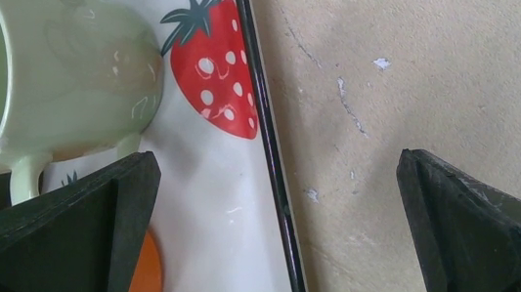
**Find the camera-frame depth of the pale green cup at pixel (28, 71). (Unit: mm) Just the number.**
151

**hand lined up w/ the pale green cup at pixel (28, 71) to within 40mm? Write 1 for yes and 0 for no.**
0

